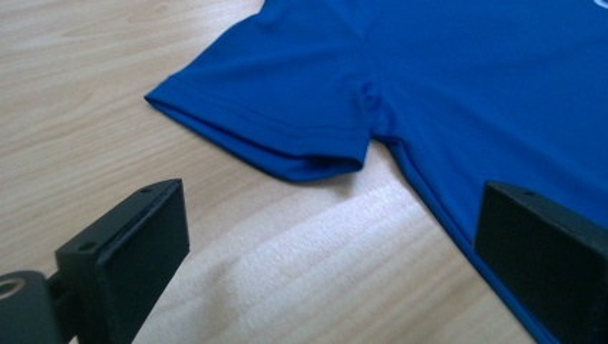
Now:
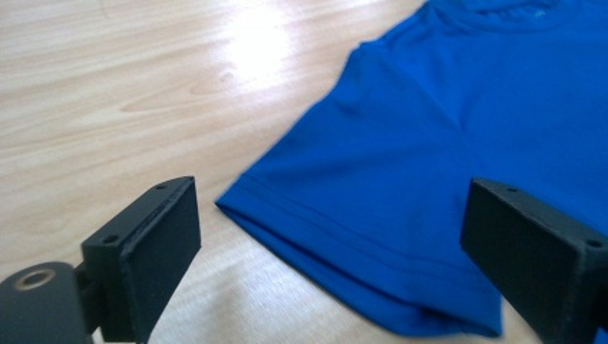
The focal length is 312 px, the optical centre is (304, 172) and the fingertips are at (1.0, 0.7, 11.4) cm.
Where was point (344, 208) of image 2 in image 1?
[257, 99]
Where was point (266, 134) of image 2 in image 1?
[194, 49]
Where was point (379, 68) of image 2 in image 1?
out of view
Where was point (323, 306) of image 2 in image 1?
[232, 167]
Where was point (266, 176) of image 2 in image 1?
[192, 78]
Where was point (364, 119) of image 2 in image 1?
[281, 35]
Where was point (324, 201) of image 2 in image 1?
[241, 94]
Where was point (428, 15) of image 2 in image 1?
out of view
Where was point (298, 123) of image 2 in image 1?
[223, 39]
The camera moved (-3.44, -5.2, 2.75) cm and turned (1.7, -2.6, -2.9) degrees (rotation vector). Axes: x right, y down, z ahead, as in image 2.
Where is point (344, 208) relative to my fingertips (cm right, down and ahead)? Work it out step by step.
In image 1: (257, 99)
Lens distortion: small
Without the rotation = (257, 99) rotated by (-1.7, 2.6, 2.9) degrees = (275, 107)
Parallax in y = 107 - 208 = -101 px
Pixels from centre = 107 - 172 = -65 px
Depth = (focal length * move down - pixels from centre * move ahead) / parallax = (312 * (-5.2) - (-65) * 2.75) / (-101) = (-1622.4 - (-178.75)) / (-101) = -1443.65 / (-101) = 14.3 cm
Right of the camera = (x - centre x) * depth / focal length = (344 - 304) * 14.3 / 312 = 1.8 cm
Down from the camera = (y - centre y) * depth / focal length = (208 - 172) * 14.3 / 312 = 1.7 cm
Offset = (right, down, depth) - fingertips = (1.8, 1.7, 14.3) - (1.0, 0.7, 11.4) = (0.8, 1.0, 2.9) cm
Is that point where the fingertips would close? no
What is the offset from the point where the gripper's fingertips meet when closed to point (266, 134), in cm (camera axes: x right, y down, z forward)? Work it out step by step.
In image 1: (194, 49)
Lens distortion: small
Without the rotation = (194, 49) rotated by (-1.7, 2.6, 2.9) degrees = (217, 56)
Parallax in y = 56 - 134 = -78 px
Pixels from centre = 56 - 172 = -116 px
Depth = (focal length * move down - pixels from centre * move ahead) / parallax = (312 * (-5.2) - (-116) * 2.75) / (-78) = (-1622.4 - (-319)) / (-78) = -1303.4 / (-78) = 16.7 cm
Right of the camera = (x - centre x) * depth / focal length = (266 - 304) * 16.7 / 312 = -2.0 cm
Down from the camera = (y - centre y) * depth / focal length = (134 - 172) * 16.7 / 312 = -2.0 cm
Offset = (right, down, depth) - fingertips = (-2.0, -2.0, 16.7) - (1.0, 0.7, 11.4) = (-3.0, -2.7, 5.3) cm
Is that point where the fingertips would close? no
